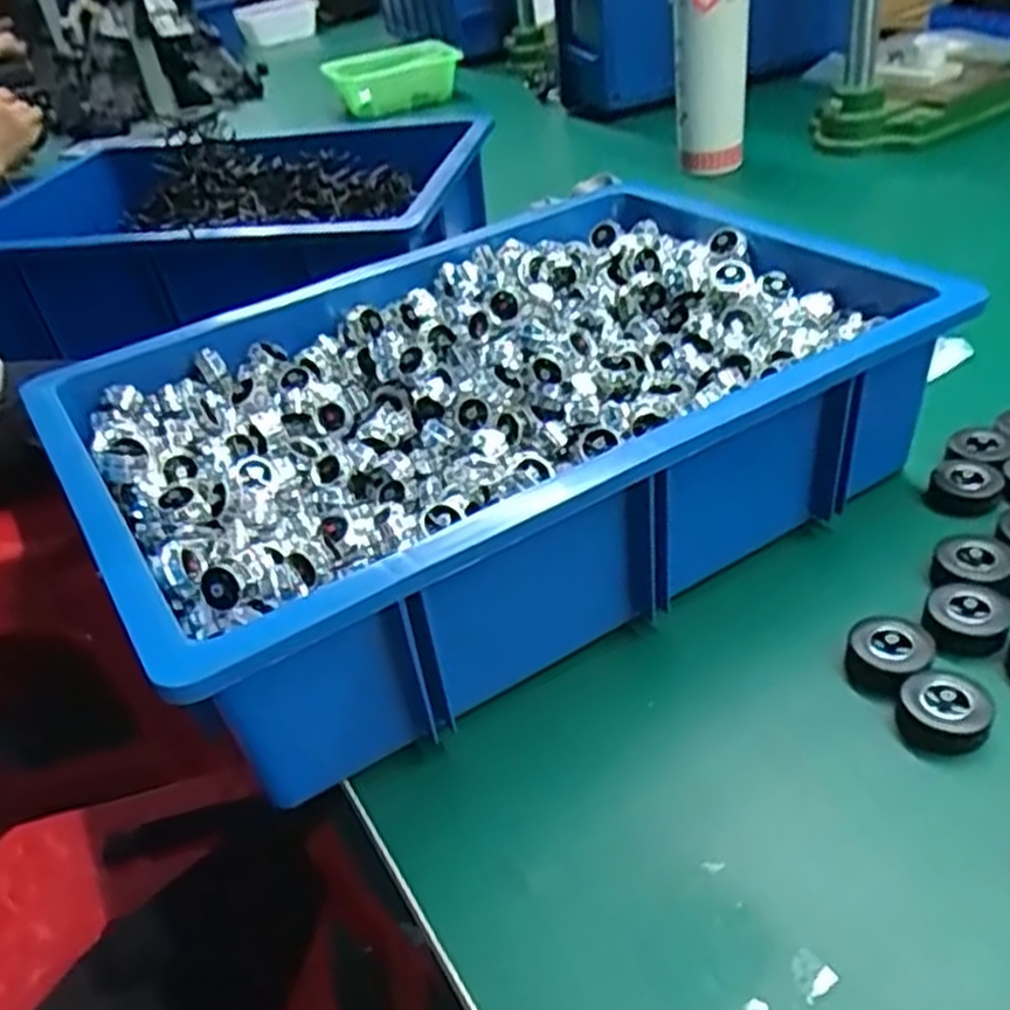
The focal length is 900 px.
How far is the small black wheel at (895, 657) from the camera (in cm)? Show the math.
Edges: (844, 655), (935, 655)
Actual span: about 4.2 cm
Apparent span = 935 - 844 = 91 px
Depth = focal length * actual span / apparent span = 900 * 4.2 / 91 = 41.5 cm
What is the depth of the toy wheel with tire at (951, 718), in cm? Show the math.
Edges: (895, 713), (995, 713)
Actual span: about 4.3 cm
Apparent span = 995 - 895 = 100 px
Depth = focal length * actual span / apparent span = 900 * 4.3 / 100 = 38.7 cm
